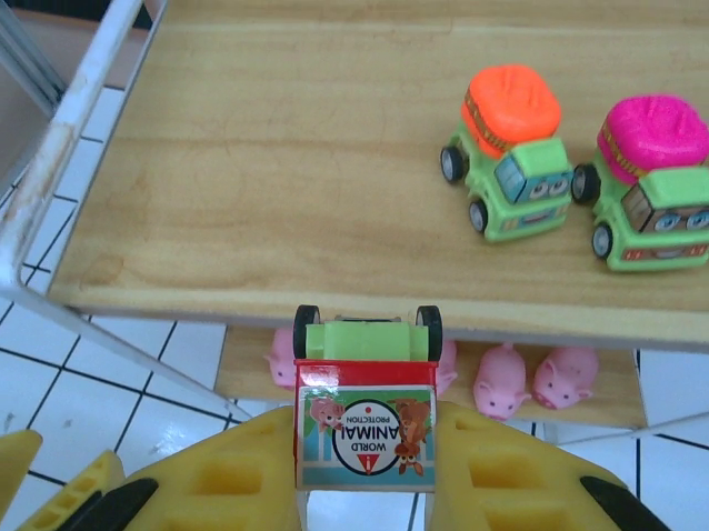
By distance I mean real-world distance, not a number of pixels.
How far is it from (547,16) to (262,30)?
0.134 meters

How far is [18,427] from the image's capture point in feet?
1.472

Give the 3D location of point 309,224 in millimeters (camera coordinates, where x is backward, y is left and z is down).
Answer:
(-158, 16, -14)

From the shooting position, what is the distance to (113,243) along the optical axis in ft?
0.513

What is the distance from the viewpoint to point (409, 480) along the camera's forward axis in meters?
0.073

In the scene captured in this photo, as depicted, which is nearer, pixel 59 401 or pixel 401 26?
pixel 401 26

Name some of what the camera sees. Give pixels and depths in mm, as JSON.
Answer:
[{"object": "green toy truck", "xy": [366, 432], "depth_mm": 75}, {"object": "orange-topped truck", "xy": [510, 149], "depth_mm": 136}, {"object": "pink-topped truck", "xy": [655, 182], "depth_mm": 126}, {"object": "shelf", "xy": [277, 166], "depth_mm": 170}]

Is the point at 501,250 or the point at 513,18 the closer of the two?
the point at 501,250

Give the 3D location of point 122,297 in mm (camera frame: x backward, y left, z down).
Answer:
(-147, 78, 11)

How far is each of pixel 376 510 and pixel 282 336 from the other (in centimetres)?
22.6

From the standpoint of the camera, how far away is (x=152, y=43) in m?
0.205

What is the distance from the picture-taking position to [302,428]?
7.6cm

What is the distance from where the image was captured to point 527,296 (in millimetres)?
142

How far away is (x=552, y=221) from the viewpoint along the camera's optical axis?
0.149m

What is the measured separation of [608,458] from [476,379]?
9.49 inches

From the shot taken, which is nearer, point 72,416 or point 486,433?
point 486,433

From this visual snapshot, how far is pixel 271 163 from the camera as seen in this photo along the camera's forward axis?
0.171m

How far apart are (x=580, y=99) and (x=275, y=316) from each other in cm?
15.2
